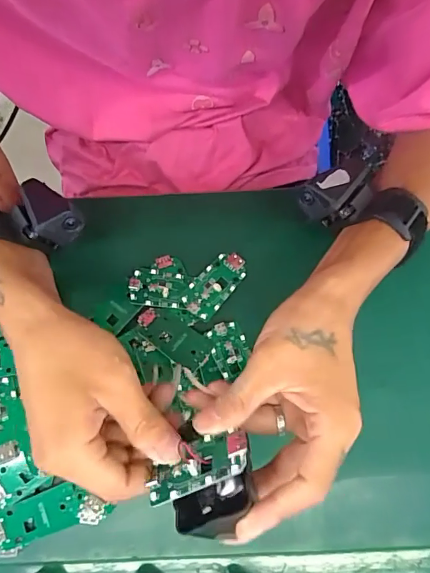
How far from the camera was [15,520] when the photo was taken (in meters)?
0.31

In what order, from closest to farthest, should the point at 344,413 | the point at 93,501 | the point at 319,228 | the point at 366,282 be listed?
the point at 344,413, the point at 366,282, the point at 93,501, the point at 319,228

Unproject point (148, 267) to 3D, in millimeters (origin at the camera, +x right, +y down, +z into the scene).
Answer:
(-57, -16, 366)

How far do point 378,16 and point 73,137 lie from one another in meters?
0.34

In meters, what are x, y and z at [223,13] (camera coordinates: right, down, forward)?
(0.006, -0.175, 0.271)

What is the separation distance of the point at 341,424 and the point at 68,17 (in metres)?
0.30

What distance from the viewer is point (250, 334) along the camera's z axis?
354mm

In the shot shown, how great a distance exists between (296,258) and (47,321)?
0.675 feet

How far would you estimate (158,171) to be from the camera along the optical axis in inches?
17.70

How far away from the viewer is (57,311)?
9.96 inches

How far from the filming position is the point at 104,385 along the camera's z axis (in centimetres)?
23.6

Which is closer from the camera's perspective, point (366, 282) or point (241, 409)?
point (241, 409)

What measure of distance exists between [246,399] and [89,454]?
0.09 m

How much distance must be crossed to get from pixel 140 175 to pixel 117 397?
0.30 m

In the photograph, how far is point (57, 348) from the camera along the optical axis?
23.9cm

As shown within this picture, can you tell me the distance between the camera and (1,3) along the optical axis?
10.33 inches

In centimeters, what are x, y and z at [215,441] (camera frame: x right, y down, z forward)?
(0.0, 9.0, 24.6)

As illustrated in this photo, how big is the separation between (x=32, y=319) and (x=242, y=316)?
0.17 m

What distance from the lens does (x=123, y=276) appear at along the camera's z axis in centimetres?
36.6

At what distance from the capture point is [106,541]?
0.31 metres

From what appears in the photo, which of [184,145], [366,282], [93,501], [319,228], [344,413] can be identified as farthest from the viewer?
[184,145]

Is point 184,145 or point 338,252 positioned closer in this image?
point 338,252

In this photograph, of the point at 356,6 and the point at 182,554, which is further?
the point at 182,554
